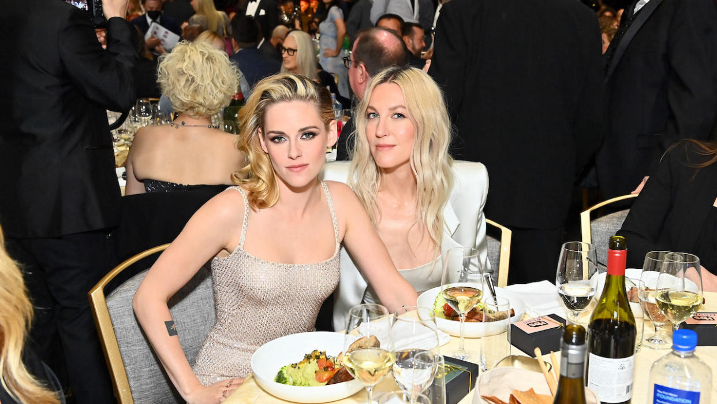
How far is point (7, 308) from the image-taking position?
1.13 m

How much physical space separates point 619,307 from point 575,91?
1.82 m

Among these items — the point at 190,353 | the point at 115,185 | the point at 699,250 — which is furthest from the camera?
the point at 115,185

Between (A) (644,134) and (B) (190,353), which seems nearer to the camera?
(B) (190,353)

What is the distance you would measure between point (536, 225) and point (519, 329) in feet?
5.29

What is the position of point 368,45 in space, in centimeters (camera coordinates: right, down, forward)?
(5, -79, 338)

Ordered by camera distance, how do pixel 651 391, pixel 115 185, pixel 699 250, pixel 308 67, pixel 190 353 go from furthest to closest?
pixel 308 67 > pixel 115 185 > pixel 699 250 > pixel 190 353 > pixel 651 391

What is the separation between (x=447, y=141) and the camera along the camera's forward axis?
2482 mm

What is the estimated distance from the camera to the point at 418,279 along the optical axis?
2377 millimetres

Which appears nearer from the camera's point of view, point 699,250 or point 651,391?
point 651,391

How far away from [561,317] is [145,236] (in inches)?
61.8

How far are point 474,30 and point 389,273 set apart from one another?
1.33 metres

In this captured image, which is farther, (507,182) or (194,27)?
(194,27)

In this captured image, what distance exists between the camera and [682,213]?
7.83 feet

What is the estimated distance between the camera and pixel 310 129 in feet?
6.59

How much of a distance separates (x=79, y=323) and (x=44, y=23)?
118cm

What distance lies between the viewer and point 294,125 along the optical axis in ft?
6.52

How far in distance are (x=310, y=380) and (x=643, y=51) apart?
2646 millimetres

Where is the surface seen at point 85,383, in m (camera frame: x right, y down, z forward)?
(-1.10, 0.73, 2.69)

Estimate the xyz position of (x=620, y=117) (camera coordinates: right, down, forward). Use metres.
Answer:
(1.34, -0.43, 3.41)

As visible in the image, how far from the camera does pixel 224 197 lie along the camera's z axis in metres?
1.95

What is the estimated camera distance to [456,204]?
8.22 ft

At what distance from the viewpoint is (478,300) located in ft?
4.99
